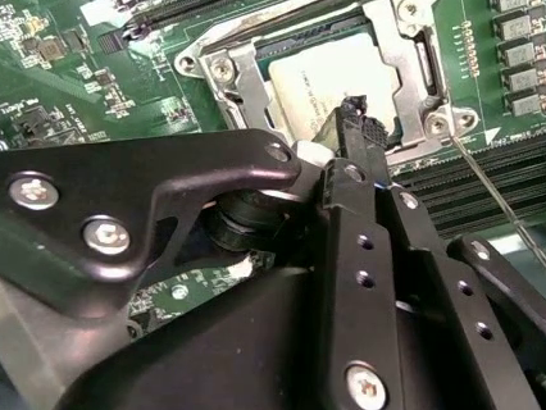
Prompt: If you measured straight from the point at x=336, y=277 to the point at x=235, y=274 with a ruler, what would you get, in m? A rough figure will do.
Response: My estimate is 0.17 metres.

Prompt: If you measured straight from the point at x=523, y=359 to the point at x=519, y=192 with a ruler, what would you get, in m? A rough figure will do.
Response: My estimate is 0.13 metres.

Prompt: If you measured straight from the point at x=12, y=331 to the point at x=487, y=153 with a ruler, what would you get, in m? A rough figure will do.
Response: My estimate is 0.18 metres.

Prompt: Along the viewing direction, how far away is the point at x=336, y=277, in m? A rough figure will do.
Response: It's about 0.08 metres away.

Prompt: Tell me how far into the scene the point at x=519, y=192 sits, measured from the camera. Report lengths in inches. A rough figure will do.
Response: Roughly 8 inches.

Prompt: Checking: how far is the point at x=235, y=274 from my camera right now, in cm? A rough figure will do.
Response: Depth: 24 centimetres.

